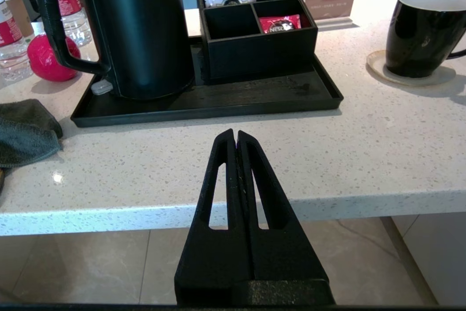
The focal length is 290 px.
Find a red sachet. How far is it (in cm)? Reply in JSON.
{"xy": [274, 24], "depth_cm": 46.1}
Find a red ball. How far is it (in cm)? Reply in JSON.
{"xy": [46, 67], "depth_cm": 42.5}
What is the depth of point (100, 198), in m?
0.293
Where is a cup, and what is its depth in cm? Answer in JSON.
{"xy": [433, 18], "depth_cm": 35.0}
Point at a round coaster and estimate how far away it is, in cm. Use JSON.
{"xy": [443, 74], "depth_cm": 41.5}
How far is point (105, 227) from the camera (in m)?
0.303
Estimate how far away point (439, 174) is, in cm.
29.4
